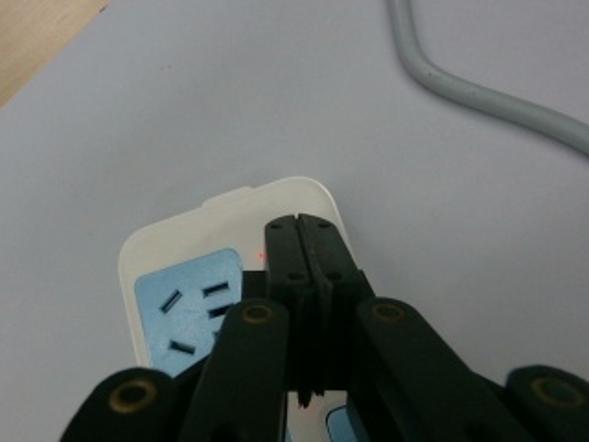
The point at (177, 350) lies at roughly 11.5cm from the camera.
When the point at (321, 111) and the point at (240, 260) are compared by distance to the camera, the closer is the point at (240, 260).
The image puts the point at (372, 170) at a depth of 14.8cm.
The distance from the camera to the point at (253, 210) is 12.0cm.
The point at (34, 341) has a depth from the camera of 15.3cm.
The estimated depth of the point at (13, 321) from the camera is 15.6cm.
